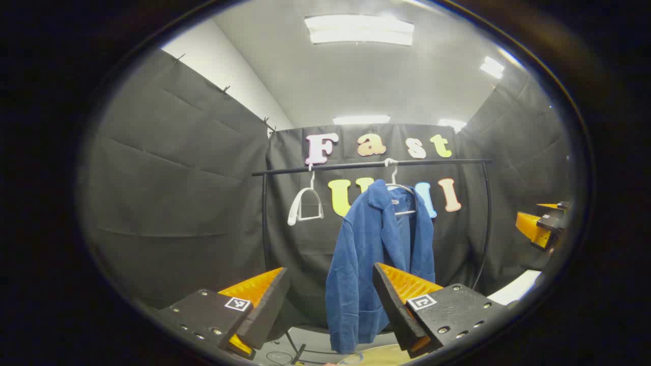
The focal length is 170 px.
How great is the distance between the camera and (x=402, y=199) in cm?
51.0

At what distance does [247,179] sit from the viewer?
1.117 meters

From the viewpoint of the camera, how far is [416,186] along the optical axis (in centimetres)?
101.0

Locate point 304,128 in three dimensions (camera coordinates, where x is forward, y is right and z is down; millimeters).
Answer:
(1434, -196, -592)

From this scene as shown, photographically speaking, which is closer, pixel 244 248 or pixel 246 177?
pixel 244 248

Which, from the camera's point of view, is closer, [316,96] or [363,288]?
[363,288]

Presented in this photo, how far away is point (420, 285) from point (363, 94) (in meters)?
2.750

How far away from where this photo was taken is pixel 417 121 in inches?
102.70

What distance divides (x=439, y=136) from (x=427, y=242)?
4.044 ft

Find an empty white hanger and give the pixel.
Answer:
(305, 206)

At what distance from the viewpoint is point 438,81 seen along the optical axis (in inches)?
58.09

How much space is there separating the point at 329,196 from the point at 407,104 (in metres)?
2.395

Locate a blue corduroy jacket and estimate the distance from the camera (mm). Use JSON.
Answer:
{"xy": [374, 253], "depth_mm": 358}

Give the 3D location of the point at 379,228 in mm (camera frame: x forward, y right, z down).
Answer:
(380, 136, 126)

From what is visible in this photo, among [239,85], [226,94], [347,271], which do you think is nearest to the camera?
[347,271]

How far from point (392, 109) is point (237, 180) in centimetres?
271.1

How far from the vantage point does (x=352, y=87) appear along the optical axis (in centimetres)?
202.1

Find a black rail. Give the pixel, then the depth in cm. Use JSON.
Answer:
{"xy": [372, 164], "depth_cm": 50.7}

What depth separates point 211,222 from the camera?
0.748 meters

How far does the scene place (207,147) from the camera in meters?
0.778
